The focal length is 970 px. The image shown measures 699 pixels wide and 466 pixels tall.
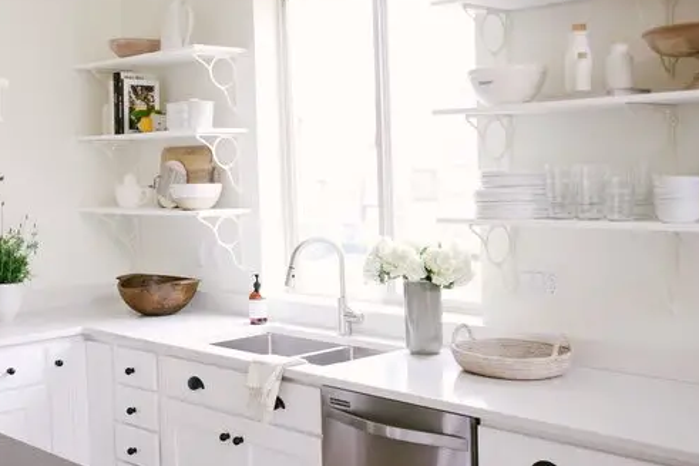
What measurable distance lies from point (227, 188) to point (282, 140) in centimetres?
32

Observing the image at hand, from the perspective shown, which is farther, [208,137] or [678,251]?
[208,137]

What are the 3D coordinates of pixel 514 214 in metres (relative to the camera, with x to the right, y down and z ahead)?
(0.48, -0.05, 2.84)

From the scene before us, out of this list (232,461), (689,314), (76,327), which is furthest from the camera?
(76,327)

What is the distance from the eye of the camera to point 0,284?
3.97m

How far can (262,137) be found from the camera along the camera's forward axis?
156 inches

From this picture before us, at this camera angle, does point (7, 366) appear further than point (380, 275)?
Yes

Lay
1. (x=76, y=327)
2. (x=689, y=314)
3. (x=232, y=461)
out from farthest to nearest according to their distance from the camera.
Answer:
(x=76, y=327)
(x=232, y=461)
(x=689, y=314)

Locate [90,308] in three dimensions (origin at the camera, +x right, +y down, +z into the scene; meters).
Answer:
(-1.18, 0.35, 4.38)

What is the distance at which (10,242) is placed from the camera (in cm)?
410

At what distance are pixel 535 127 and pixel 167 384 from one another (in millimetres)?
1586

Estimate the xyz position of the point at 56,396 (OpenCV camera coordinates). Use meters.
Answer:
(-1.15, 0.64, 3.77)

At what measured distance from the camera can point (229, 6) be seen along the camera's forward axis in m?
4.01

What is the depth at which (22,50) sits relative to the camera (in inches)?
166

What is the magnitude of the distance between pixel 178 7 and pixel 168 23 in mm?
78

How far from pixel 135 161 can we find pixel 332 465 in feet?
7.37

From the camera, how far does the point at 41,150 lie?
4.33m

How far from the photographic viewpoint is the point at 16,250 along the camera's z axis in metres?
4.07

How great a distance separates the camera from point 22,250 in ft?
13.9

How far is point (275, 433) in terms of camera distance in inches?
120

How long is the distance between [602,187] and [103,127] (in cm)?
259

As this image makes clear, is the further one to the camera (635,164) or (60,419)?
(60,419)

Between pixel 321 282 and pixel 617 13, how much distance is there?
5.55 feet
